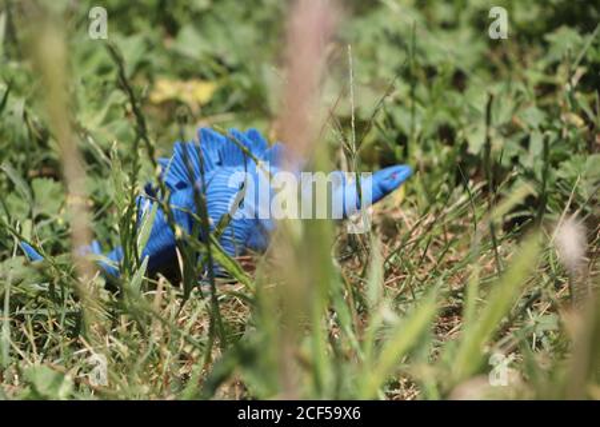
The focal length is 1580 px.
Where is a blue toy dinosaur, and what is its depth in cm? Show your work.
Pixel: (230, 195)
Endpoints: (22, 243), (406, 166)
Size in pixels = sqrt((406 - 22)**2 + (243 - 166)**2) = 392 px
Actual size ~ 15.0 cm
Distance from the camera = focal length * actual size / size in pixels = 1580 * 15.0 / 392 = 60.5 cm
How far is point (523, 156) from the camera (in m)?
0.66
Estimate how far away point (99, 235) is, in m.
0.64
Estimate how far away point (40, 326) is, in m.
0.57
